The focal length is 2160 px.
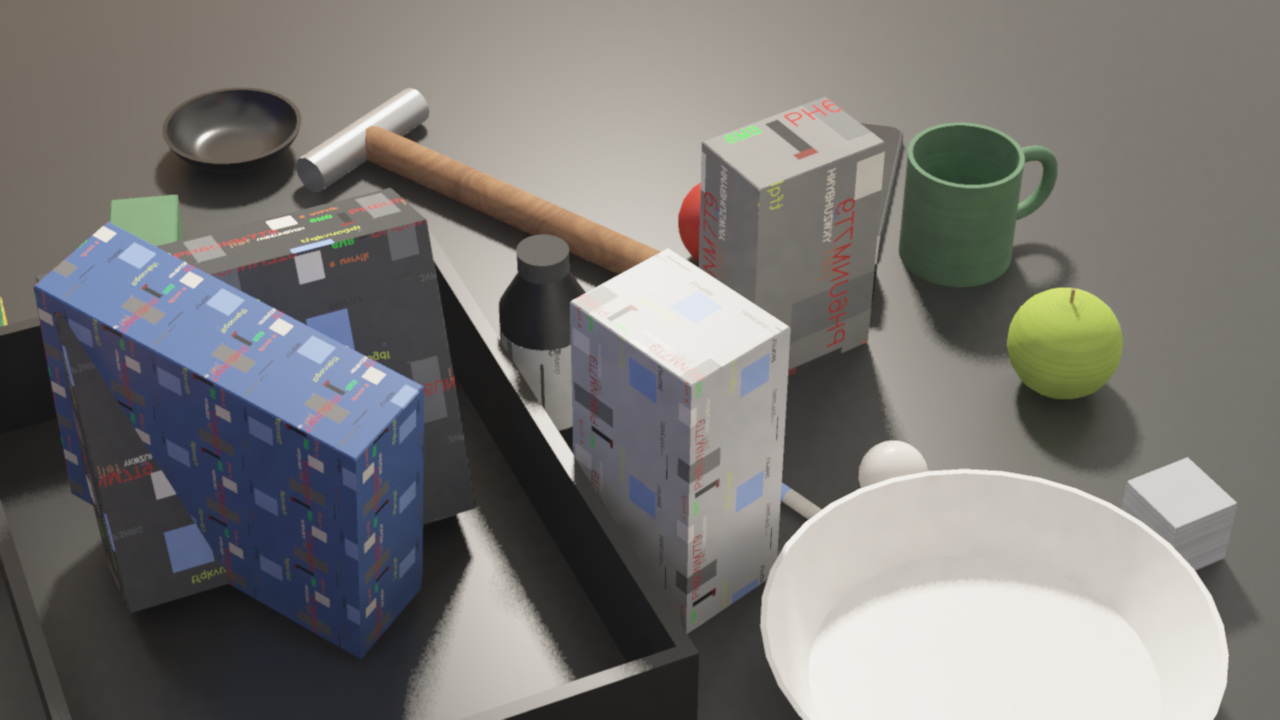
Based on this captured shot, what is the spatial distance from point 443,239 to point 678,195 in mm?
167

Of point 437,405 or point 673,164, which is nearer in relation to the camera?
point 437,405

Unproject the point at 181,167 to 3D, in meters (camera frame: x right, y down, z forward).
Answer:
(-0.323, -0.135, 1.522)

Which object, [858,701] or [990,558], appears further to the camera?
[990,558]

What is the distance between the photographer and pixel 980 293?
1411mm

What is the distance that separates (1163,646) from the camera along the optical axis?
115.4 centimetres

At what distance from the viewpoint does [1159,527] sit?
1.19 m

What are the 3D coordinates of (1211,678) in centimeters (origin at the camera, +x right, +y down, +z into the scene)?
(29.1, 16.2, 110.2)

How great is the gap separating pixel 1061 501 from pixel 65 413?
0.55 m

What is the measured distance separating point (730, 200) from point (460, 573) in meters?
0.27

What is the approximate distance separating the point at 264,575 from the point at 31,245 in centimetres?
41.1

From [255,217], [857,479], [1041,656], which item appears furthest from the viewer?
[255,217]

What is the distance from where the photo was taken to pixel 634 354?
1.09 metres

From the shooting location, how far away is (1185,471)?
1215 mm

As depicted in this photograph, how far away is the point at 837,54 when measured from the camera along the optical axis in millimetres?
1639

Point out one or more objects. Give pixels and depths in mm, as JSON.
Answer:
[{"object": "bowl", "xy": [232, 129], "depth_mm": 1552}, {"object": "box", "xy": [683, 427], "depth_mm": 1086}]

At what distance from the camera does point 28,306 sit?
139.9 cm

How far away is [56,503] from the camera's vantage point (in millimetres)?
1252
